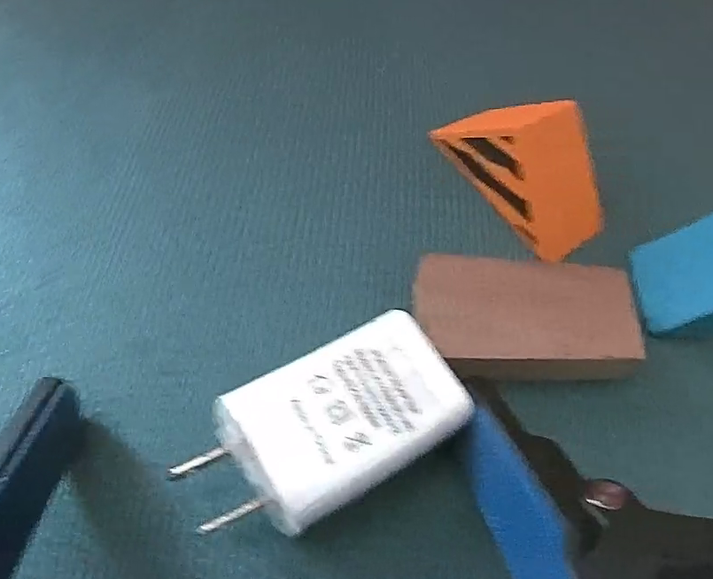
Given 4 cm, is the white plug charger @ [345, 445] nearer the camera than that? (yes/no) no
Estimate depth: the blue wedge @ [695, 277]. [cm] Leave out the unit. 14.0
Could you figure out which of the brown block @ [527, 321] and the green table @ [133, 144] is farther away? green table
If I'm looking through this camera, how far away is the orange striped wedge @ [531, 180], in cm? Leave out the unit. 14.4
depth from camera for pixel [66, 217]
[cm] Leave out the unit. 14.0
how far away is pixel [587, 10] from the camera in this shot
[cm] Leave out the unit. 24.7
